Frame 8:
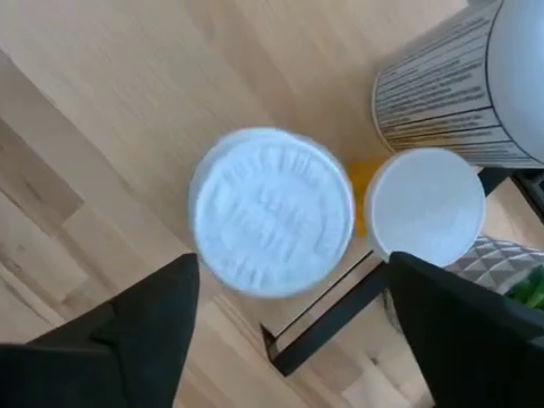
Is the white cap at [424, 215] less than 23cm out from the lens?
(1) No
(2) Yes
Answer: 2
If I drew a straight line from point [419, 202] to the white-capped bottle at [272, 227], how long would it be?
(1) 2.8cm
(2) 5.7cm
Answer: 2
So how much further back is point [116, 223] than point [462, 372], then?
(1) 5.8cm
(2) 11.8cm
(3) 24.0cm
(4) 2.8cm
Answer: 3
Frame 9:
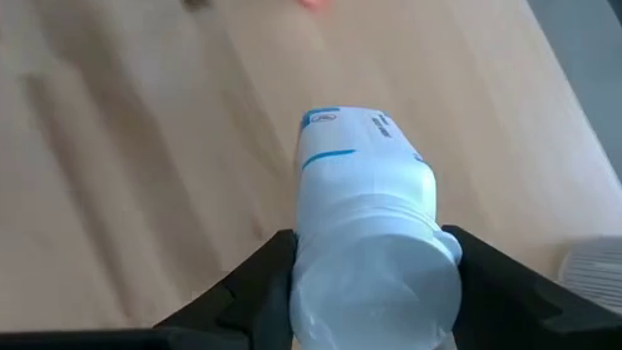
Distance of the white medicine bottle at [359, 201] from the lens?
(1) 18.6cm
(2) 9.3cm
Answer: 2
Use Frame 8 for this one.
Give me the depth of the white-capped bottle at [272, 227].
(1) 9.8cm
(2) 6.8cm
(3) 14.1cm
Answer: 1
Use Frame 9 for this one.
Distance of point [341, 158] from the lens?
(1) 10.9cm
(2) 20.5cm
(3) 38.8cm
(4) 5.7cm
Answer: 1
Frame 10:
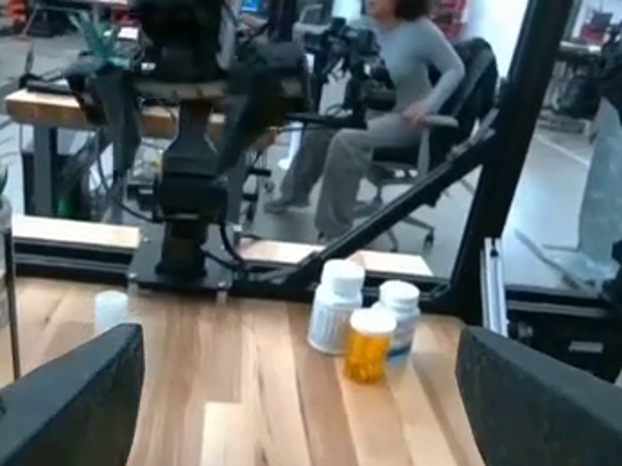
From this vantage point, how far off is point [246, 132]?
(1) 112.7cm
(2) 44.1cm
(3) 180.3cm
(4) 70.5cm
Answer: 2
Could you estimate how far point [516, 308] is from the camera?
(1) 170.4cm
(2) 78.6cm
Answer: 2
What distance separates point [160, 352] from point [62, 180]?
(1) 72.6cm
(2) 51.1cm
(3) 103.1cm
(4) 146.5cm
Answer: 4
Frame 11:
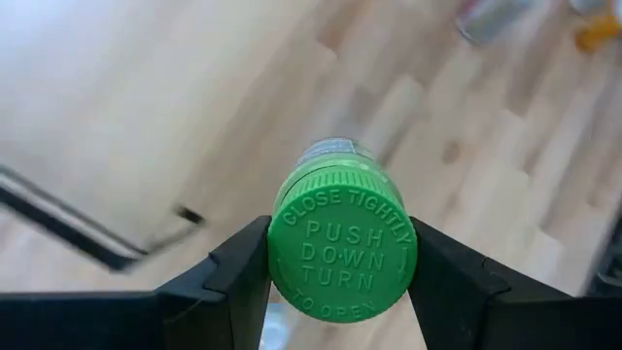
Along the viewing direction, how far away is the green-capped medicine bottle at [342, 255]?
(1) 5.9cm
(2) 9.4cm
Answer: 2
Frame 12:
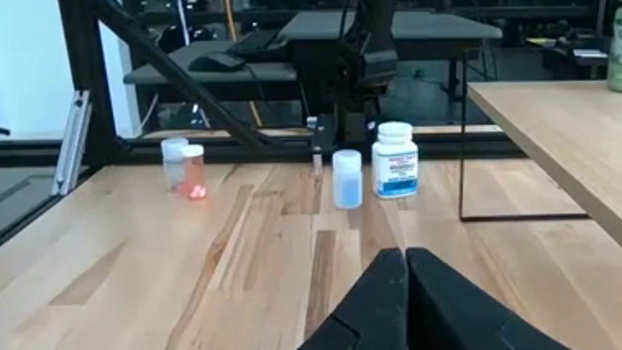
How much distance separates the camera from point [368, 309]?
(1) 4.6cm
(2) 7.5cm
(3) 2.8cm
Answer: 2
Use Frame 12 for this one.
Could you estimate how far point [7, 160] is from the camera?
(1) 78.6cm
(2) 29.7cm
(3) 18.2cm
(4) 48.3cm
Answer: 1
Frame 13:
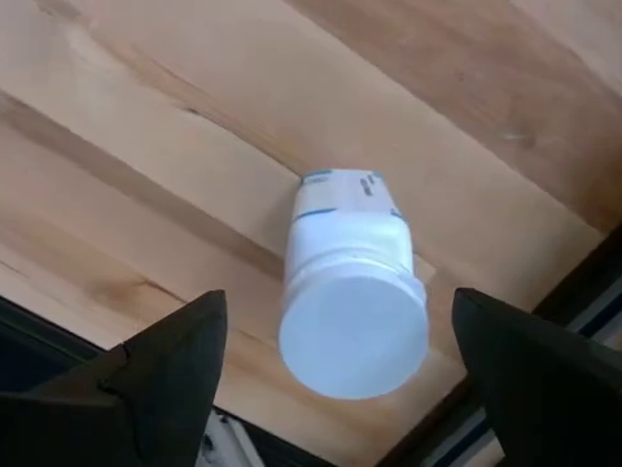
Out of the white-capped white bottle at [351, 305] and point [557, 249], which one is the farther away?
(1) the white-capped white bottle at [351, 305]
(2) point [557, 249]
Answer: 2
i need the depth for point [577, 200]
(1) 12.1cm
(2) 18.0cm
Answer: 2
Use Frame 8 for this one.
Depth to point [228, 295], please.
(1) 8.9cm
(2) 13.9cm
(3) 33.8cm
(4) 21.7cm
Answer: 3
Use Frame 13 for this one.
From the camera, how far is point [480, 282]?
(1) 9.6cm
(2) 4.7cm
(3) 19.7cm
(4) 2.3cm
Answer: 3
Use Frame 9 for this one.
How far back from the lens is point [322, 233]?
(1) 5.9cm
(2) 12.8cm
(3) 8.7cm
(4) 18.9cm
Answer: 3
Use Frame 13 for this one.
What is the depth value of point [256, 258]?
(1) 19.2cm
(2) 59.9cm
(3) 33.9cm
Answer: 1
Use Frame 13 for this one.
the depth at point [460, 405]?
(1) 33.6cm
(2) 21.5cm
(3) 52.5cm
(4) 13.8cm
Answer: 2
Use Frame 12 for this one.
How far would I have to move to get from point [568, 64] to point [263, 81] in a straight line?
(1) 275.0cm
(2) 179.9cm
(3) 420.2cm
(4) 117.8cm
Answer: 2
